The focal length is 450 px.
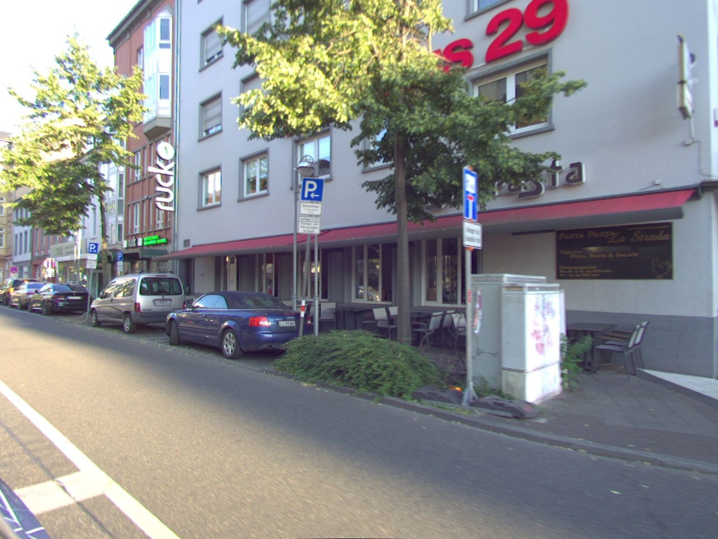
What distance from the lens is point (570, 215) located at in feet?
23.6

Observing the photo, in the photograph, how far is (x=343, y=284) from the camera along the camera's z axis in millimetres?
13367

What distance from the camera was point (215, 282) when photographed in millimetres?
18569

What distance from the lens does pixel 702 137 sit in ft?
25.2

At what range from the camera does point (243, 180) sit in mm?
17652

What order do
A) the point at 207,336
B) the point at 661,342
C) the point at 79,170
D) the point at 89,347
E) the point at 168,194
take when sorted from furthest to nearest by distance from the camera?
the point at 168,194 → the point at 79,170 → the point at 89,347 → the point at 207,336 → the point at 661,342

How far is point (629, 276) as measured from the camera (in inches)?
329

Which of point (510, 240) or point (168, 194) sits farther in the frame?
point (168, 194)

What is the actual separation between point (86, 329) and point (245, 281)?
545 centimetres

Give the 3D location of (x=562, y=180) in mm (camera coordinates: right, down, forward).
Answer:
(4170, -1770, 9197)

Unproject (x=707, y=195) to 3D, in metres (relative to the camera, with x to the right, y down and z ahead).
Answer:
(5.86, -1.21, 7.60)

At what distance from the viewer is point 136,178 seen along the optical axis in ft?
81.7

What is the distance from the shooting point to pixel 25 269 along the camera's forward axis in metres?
44.7

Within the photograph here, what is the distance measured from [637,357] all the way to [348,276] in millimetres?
7559

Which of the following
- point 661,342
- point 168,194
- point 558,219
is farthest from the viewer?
point 168,194

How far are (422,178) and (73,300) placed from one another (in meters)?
18.4

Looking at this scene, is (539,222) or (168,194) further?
(168,194)

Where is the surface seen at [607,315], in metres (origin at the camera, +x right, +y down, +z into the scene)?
(4.71, 0.85, 8.55)

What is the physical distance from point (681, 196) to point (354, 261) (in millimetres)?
8223

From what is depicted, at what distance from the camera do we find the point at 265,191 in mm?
19927

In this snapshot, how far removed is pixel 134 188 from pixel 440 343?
21.0 metres

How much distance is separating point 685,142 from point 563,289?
154 inches

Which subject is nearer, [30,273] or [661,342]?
[661,342]
